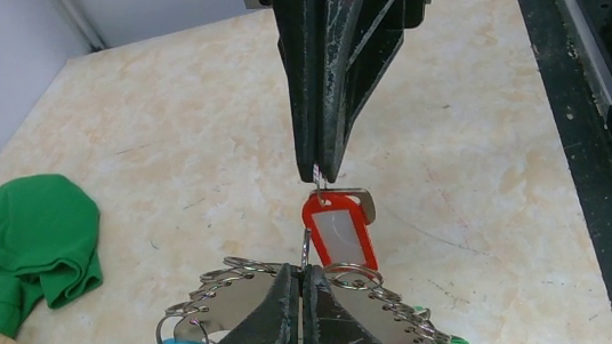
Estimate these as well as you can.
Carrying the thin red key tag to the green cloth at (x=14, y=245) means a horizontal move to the left in the frame.
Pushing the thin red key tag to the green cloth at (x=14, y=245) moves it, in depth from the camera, farther
